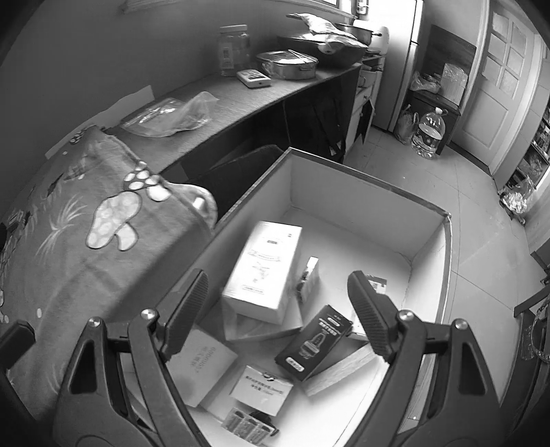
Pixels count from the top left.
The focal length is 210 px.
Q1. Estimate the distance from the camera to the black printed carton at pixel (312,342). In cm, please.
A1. 18.4

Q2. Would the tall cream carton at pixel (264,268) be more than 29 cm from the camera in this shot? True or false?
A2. false

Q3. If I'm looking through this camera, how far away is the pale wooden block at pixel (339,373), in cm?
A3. 17.2

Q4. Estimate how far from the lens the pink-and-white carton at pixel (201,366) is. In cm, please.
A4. 16.2

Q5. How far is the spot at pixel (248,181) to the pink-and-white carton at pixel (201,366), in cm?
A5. 38.1

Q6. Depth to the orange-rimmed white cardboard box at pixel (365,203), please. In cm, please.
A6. 26.1

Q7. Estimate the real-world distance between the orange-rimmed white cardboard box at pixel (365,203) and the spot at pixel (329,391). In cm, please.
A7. 23.9

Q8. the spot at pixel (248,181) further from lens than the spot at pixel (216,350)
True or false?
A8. true

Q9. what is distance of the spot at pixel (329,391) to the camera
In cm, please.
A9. 17.1

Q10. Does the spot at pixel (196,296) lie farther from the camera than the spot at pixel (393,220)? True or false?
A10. false

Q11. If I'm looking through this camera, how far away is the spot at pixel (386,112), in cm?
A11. 146.3

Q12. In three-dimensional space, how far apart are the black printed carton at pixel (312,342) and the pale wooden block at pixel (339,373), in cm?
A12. 5.2

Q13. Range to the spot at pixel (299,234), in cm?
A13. 21.9

